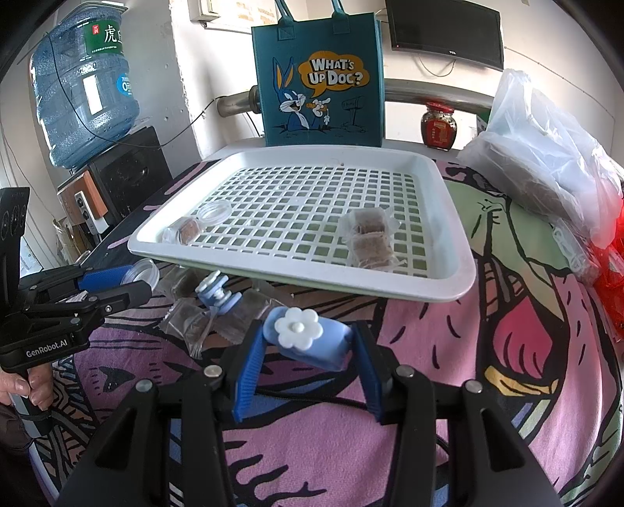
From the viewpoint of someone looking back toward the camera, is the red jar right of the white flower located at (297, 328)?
No
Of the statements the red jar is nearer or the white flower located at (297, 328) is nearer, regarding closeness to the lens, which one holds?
The white flower is nearer
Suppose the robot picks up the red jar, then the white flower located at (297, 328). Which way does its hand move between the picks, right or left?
Left
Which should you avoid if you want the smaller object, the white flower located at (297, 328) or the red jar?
The red jar
